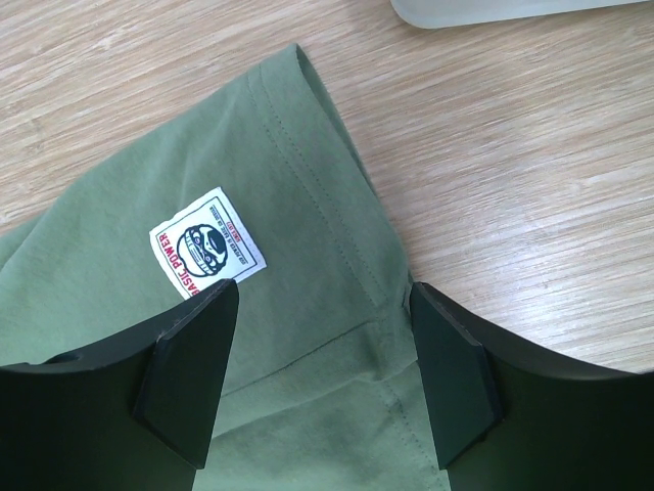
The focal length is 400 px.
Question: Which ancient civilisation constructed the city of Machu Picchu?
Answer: Machu Picchu was constructed by the Inca civilisation.

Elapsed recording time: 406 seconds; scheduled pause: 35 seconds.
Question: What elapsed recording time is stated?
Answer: The stated elapsed recording time is 406 seconds.

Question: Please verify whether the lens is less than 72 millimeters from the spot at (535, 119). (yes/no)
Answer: No.

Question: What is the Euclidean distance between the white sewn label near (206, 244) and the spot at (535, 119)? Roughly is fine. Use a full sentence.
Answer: The white sewn label near (206, 244) and the spot at (535, 119) sit about 145 millimeters from each other.

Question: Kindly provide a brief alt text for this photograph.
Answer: Green fabric between two dark gripper fingers

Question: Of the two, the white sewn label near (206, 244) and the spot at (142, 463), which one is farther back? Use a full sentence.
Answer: Seen from the camera, of the white sewn label near (206, 244) and the spot at (142, 463) the further one is the white sewn label near (206, 244).

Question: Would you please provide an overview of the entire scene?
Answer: A piece of green fabric bearing a small printed patch lies on a light wood-grain surface. Two dark gripper fingers extend into view from the lower corners, and part of a pale object with a rounded corner is visible at the top right.

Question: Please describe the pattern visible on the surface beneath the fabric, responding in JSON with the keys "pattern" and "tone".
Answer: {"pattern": "streaked wood grain", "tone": "light brown"}

